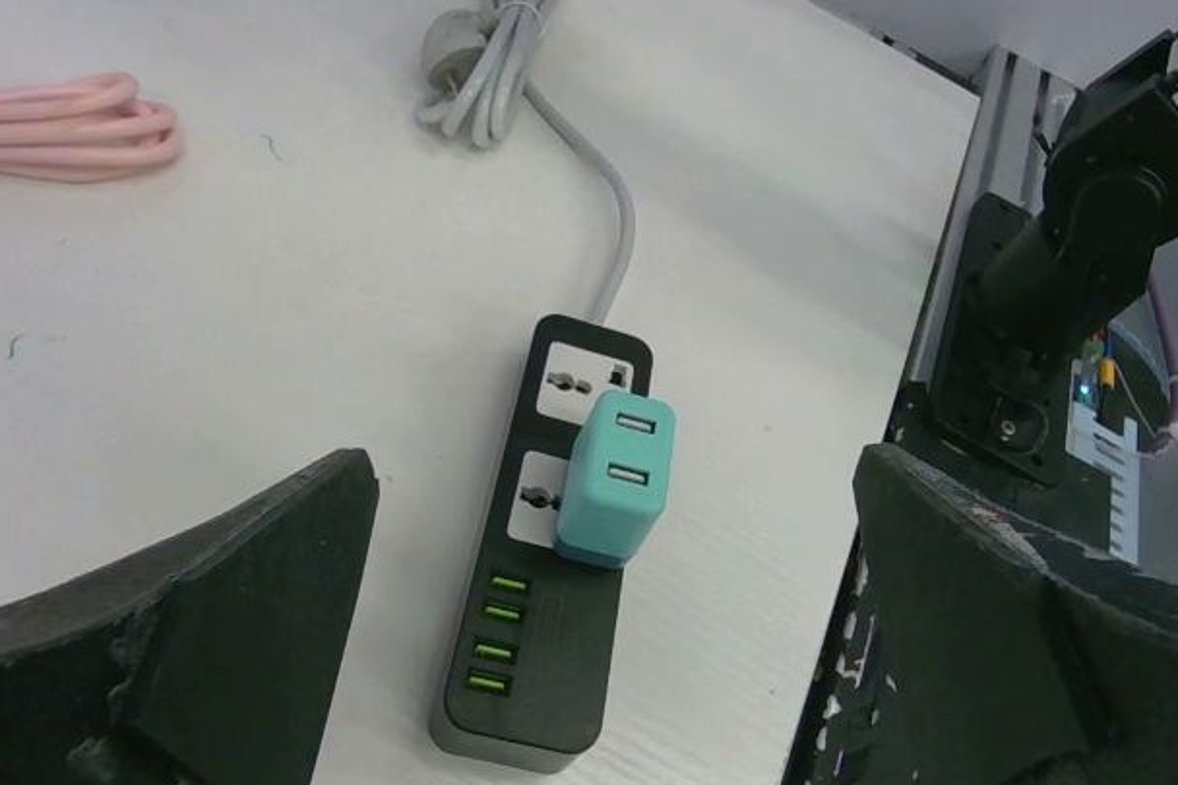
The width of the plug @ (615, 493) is 1.2in.
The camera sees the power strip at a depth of 9.6in.
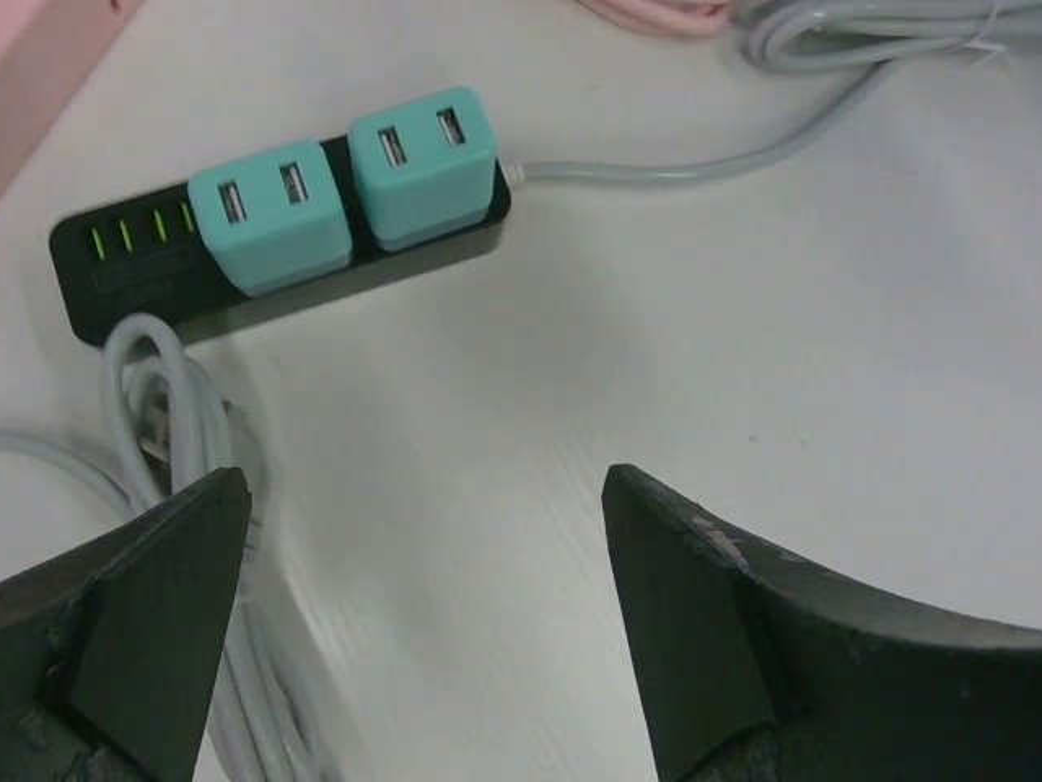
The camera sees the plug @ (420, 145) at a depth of 7.8in.
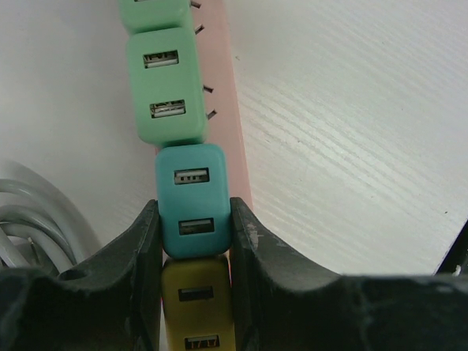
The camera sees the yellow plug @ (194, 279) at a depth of 4.6in.
